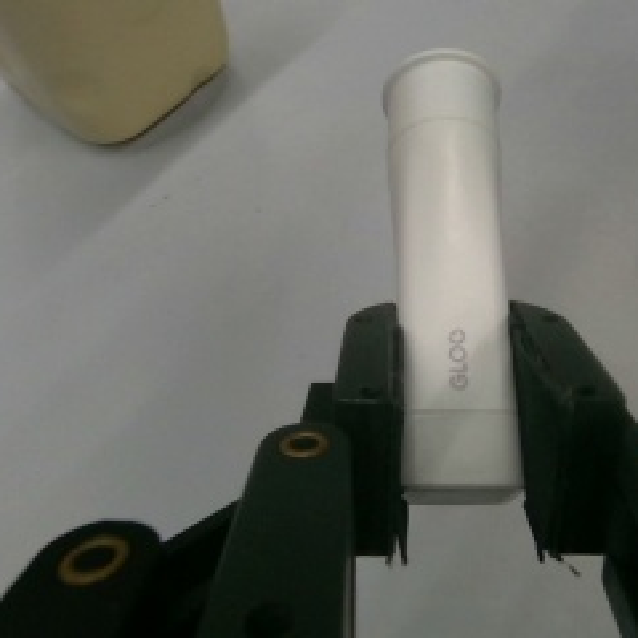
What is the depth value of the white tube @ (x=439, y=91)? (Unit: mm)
Its depth is about 101 millimetres.
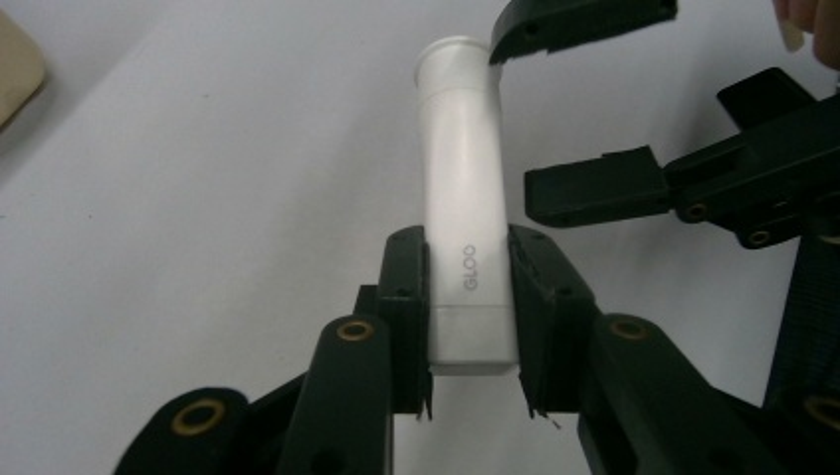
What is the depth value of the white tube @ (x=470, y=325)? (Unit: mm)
Its depth is about 81 millimetres.
